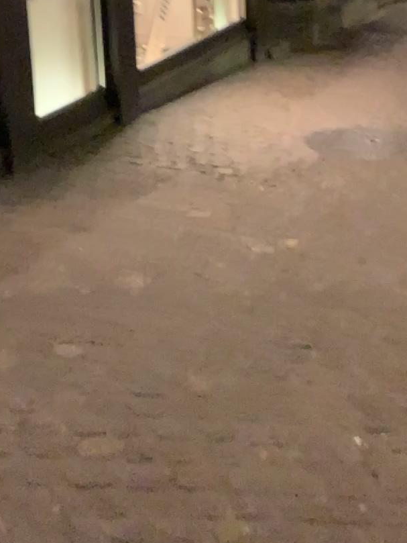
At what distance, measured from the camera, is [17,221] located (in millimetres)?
4122

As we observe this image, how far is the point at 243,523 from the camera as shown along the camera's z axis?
91.1 inches

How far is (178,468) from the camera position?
2519mm

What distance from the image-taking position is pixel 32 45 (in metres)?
4.75

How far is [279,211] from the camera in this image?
424 centimetres

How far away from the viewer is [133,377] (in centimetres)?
294

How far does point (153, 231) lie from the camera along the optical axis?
403 centimetres

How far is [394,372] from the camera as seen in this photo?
9.67ft

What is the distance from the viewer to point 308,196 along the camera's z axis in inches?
174
